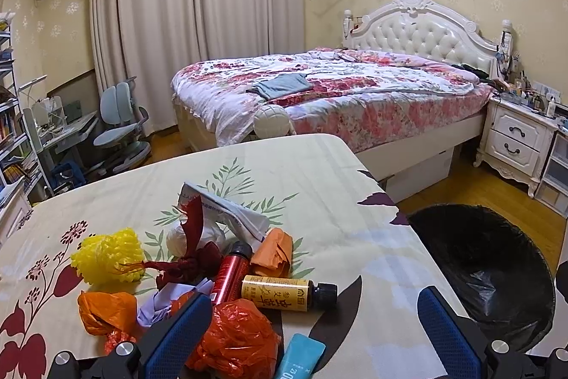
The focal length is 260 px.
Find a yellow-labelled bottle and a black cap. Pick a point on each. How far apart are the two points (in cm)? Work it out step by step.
Yellow-labelled bottle: pixel (285, 294), depth: about 17.7 cm
Black cap: pixel (325, 292), depth: about 18.0 cm
Difference in the image plane: about 2.8 cm
Depth difference = 18.0 - 17.7 = 0.3 cm
Distance = sqrt(difference in the image plane^2 + depth difference^2) = sqrt(2.8^2 + 0.3^2) = 2.8 cm
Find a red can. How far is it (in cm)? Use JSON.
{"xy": [233, 269], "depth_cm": 19.4}
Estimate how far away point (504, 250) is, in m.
0.36
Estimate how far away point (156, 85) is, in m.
2.11
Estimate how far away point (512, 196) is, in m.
1.37
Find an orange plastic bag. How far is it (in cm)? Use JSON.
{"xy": [240, 342], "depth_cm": 13.0}
